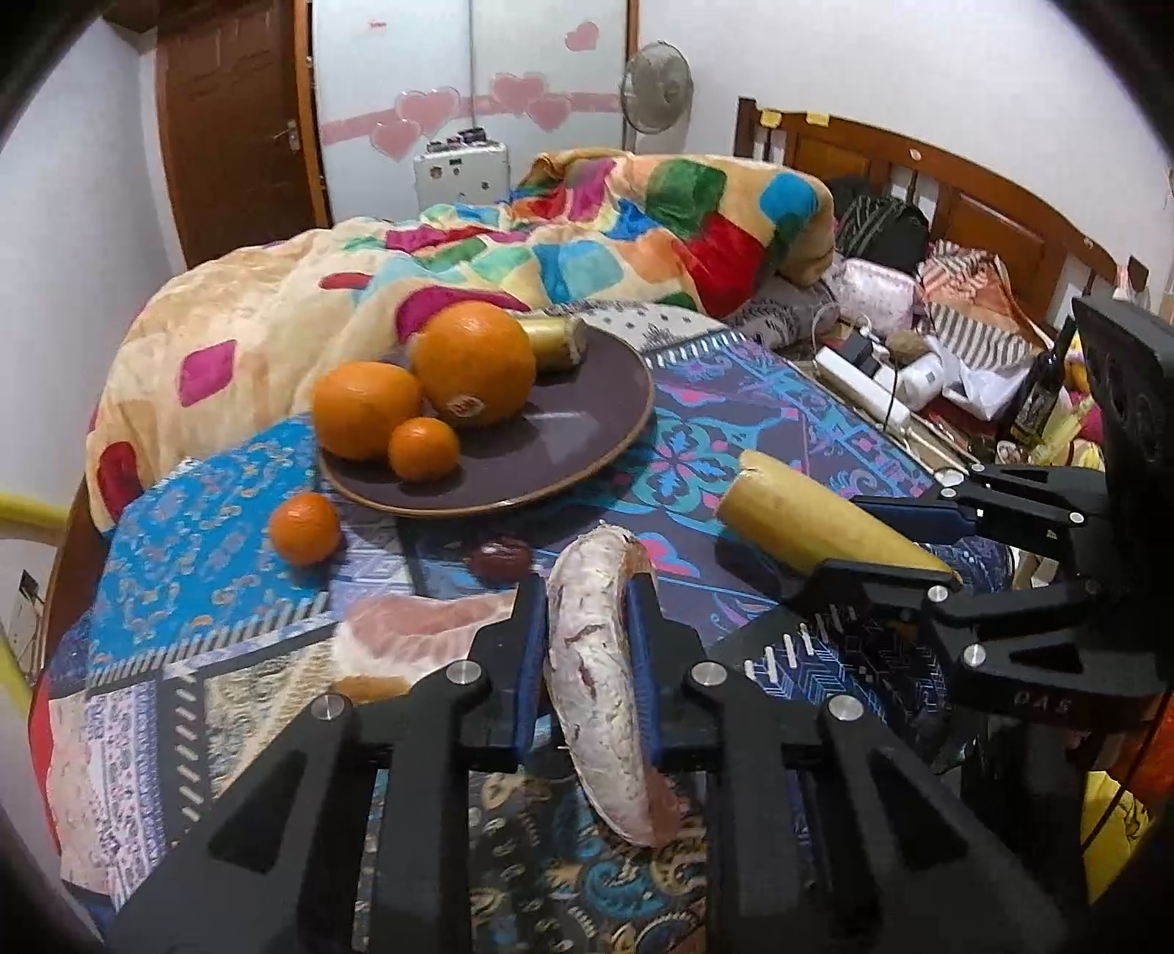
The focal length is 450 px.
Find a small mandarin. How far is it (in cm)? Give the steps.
Pixel: (423, 447)
Edges: (424, 417), (424, 482)
Span in pixels = 482 − 417 = 65 px
Actual span ≈ 3.0 cm
Distance = focal length × actual span / span in pixels = 450 × 3.0 / 65 = 20.8 cm
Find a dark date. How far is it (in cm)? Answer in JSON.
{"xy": [500, 560], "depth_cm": 17.7}
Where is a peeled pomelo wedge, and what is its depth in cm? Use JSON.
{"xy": [597, 683], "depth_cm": 9.7}
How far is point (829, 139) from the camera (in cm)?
97.3
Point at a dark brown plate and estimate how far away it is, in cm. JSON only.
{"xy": [580, 433], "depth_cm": 23.4}
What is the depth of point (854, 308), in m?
0.785
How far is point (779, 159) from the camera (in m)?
1.194
